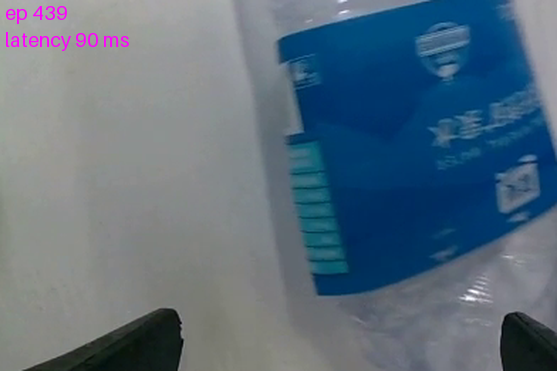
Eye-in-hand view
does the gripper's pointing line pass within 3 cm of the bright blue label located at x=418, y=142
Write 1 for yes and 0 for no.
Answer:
0
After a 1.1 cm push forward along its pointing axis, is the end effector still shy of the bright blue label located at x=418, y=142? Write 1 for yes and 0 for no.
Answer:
1
